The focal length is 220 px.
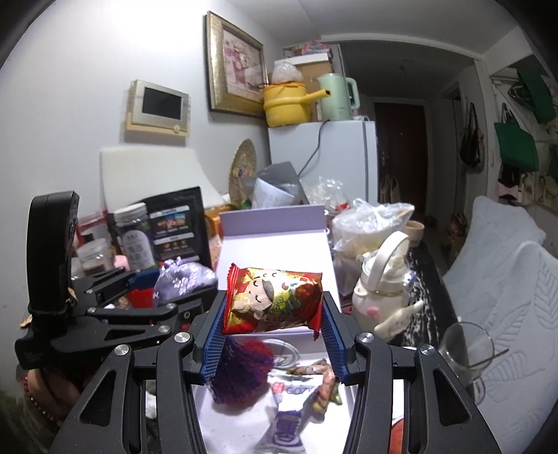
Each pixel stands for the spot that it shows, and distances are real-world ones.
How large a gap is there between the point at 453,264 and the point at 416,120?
10.568 ft

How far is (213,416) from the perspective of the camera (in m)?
0.220

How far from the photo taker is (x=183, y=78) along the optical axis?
53.9 centimetres

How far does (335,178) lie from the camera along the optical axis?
927mm

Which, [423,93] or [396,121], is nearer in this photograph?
[423,93]

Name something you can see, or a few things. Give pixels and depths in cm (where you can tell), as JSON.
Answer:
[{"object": "white kettle-shaped bottle", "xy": [384, 279], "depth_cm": 27.2}, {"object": "glass", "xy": [466, 349]}, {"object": "fridge", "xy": [324, 161], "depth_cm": 91.3}, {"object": "red fluffy pom-pom", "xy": [241, 374]}, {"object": "plastic bag", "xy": [370, 224], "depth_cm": 38.9}, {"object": "box", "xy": [276, 250], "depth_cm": 42.8}]

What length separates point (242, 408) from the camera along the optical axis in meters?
0.235

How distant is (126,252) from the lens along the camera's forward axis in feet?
0.946

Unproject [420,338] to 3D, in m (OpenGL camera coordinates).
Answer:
(0.273, -0.188, -0.303)

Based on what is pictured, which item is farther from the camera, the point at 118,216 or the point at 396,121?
the point at 396,121

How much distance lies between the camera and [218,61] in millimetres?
598

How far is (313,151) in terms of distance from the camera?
2.998 feet

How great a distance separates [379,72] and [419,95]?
1.211 metres

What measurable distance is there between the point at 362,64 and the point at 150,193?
2390mm

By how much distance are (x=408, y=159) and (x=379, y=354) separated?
150.67 inches

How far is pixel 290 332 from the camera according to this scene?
0.312 meters

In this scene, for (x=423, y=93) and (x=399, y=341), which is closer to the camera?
(x=399, y=341)

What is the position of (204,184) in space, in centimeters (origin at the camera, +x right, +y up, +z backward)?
(-22.0, 16.7, -63.3)
